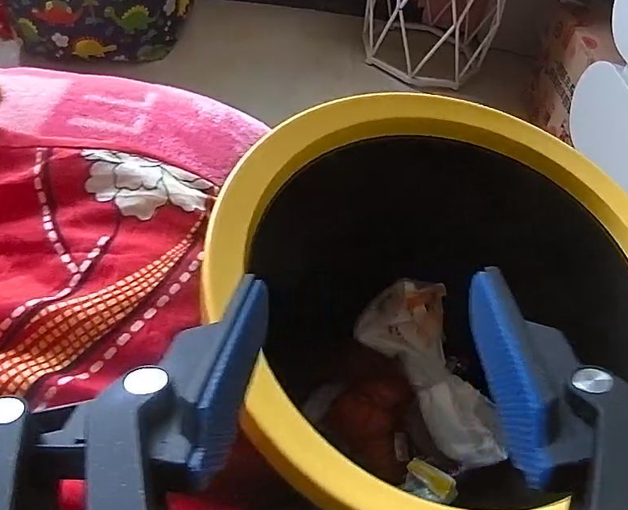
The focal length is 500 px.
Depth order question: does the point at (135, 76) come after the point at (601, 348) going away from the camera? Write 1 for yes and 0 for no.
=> 1
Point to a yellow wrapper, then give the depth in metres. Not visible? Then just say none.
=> (429, 482), 0.321 metres
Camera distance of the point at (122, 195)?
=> 0.260 metres.
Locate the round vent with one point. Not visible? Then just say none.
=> none
